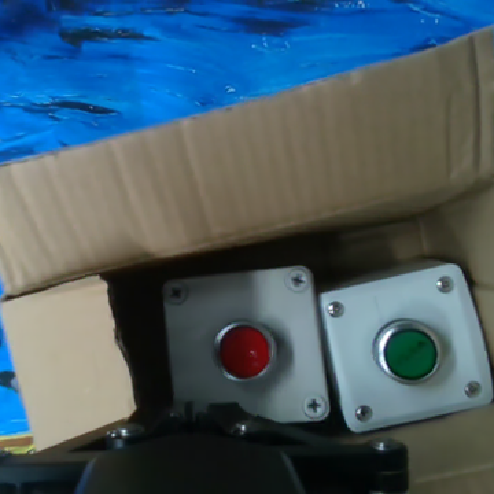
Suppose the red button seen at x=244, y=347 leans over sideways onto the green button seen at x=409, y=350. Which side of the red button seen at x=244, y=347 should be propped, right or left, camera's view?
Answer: right
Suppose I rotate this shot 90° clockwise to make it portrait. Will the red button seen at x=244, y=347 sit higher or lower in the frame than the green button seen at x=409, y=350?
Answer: higher
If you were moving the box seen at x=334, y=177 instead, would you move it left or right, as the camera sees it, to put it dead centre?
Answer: left
